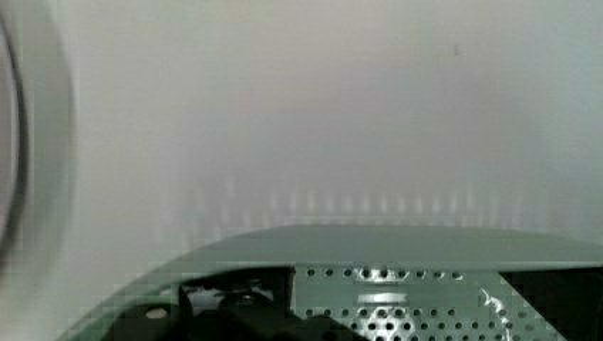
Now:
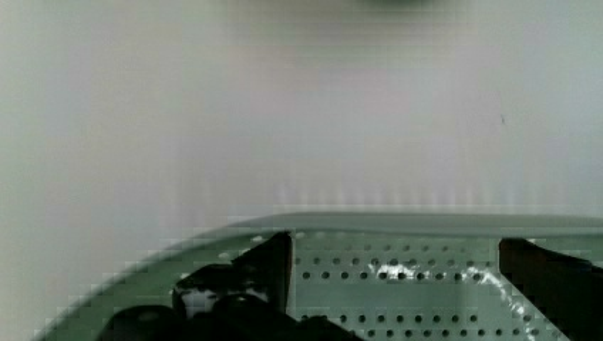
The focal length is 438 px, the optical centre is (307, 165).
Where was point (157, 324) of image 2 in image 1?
on the gripper
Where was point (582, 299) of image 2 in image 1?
on the gripper
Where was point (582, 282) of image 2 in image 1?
on the gripper
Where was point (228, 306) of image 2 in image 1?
on the gripper
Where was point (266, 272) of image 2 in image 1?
on the gripper
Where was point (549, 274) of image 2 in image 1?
on the gripper
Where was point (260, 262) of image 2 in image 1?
on the gripper
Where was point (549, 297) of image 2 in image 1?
on the gripper
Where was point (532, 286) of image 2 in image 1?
on the gripper
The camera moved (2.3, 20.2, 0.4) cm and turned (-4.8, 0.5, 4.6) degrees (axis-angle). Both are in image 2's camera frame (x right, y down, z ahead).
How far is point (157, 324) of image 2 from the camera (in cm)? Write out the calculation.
In image 1: it moves with the camera, so can't triangulate
Depth ≈ 9.3 cm
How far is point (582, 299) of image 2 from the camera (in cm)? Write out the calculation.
In image 1: it moves with the camera, so can't triangulate
Depth ≈ 12.1 cm
